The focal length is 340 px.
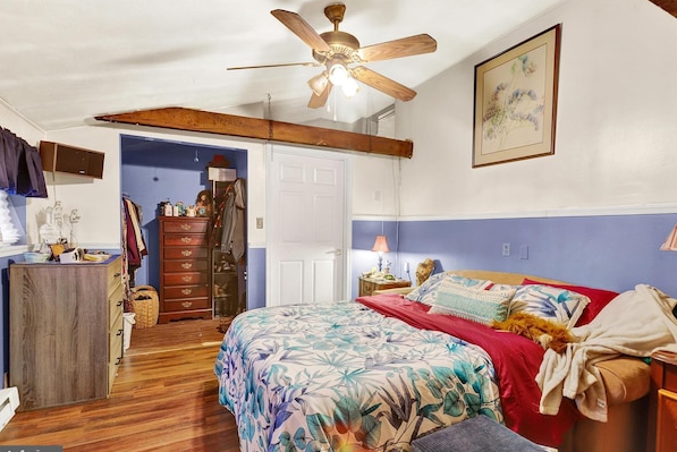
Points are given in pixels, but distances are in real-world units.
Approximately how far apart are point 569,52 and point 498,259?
5.69ft

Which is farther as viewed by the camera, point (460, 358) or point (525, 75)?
point (525, 75)

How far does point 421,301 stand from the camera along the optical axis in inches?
109

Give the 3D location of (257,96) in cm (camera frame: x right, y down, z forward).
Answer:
(-88, -141, 372)

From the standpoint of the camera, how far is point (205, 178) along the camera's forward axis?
5164mm

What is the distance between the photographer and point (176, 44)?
6.64 ft

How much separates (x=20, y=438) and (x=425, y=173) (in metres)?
3.98

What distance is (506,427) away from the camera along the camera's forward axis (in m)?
1.43

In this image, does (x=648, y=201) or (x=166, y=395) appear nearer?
(x=648, y=201)

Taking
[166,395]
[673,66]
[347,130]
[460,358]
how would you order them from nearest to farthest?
1. [460,358]
2. [673,66]
3. [166,395]
4. [347,130]

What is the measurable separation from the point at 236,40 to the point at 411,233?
9.33ft

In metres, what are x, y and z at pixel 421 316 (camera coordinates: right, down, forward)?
(0.56, 0.61, 2.24)

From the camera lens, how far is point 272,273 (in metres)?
4.00

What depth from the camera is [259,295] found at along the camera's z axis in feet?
12.9

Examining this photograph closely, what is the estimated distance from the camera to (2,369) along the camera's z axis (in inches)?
88.4

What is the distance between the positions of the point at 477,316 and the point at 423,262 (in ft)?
5.24

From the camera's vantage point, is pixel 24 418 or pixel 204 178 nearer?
pixel 24 418

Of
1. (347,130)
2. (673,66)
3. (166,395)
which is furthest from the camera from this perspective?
(347,130)

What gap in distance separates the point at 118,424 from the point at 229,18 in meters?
2.55

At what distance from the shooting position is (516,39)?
9.54 ft

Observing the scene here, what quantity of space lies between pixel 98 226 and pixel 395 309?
9.22 ft

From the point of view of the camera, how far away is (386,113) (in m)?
4.58

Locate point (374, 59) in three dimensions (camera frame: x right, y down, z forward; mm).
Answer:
(243, -1106, 2241)
